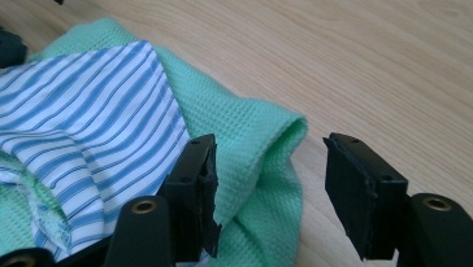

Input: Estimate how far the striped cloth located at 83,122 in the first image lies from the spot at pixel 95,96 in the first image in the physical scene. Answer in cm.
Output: 1.4 cm
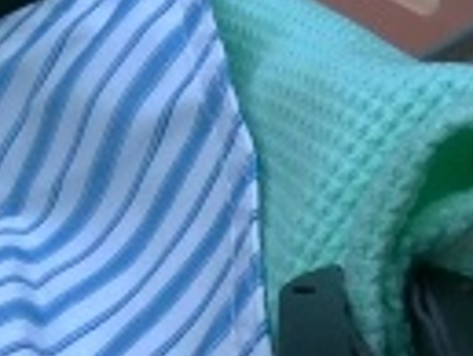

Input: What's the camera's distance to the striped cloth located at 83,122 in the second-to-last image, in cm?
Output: 13.9 cm
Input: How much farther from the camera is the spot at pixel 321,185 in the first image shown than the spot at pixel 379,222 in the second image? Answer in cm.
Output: 4.3 cm
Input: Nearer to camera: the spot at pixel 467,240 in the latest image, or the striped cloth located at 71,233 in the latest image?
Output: The spot at pixel 467,240 in the latest image
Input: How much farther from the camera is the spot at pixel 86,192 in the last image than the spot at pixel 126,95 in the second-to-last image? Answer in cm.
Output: 2.4 cm
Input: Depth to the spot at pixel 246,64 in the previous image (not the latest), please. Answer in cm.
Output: 18.1 cm
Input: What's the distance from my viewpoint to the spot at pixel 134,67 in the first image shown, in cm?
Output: 14.6 cm
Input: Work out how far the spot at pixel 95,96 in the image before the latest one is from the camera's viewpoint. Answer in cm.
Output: 14.2 cm
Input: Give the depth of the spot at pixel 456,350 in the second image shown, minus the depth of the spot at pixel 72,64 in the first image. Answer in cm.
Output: -6.9 cm
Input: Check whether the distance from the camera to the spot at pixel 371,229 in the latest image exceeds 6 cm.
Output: Yes
